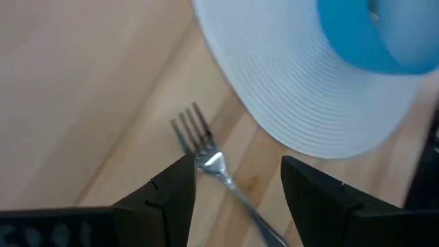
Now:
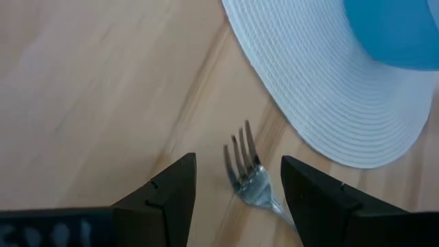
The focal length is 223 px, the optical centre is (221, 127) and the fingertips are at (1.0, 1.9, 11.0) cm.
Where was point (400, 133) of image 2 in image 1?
[367, 131]
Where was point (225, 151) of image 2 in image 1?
[174, 125]
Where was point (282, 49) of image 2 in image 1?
[248, 46]
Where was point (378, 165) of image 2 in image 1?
[337, 157]
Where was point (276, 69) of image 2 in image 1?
[239, 63]
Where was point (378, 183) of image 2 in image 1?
[335, 172]
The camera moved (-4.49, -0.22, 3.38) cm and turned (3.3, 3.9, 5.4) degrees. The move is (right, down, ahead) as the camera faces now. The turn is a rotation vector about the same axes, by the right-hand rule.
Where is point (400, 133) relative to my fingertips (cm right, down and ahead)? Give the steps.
In image 1: (367, 131)
Lens distortion: small
Corrected for the turn = (367, 131) rotated by (-3.3, -3.9, -5.4) degrees = (347, 131)
Parallax in x = 347 − 400 = -53 px
Pixels from centre = 347 − 221 = 126 px
Depth = (focal length × move right − pixels from centre × move ahead) / parallax = (223 × (-4.49) − 126 × 3.38) / (-53) = (-1001.27 − 425.88) / (-53) = -1427.15 / (-53) = 26.9 cm
Right of the camera ≈ 22.0 cm
Down from the camera ≈ 0.7 cm
From the fingertips = (right, down, depth) − fingertips = (22.0, 0.7, 26.9) − (1.0, 1.9, 11.0) = (21.0, -1.2, 15.9) cm
Between the fingers? no
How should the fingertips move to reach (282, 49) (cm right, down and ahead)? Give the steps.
In image 1: (248, 46)
Lens distortion: small
Corrected for the turn = (248, 46) rotated by (-3.3, -3.9, -5.4) degrees = (225, 59)
Parallax in x = 225 − 282 = -57 px
Pixels from centre = 225 − 221 = 4 px
Depth = (focal length × move right − pixels from centre × move ahead) / parallax = (223 × (-4.49) − 4 × 3.38) / (-57) = (-1001.27 − 13.52) / (-57) = -1014.79 / (-57) = 17.8 cm
Right of the camera = (x − centre x) × depth / focal length = (282 − 221) × 17.8 / 223 = 4.9 cm
Down from the camera = (y − centre y) × depth / focal length = (49 − 127) × 17.8 / 223 = -6.2 cm
From the fingertips = (right, down, depth) − fingertips = (4.9, -6.2, 17.8) − (1.0, 1.9, 11.0) = (3.9, -8.1, 6.8) cm
Between the fingers? no
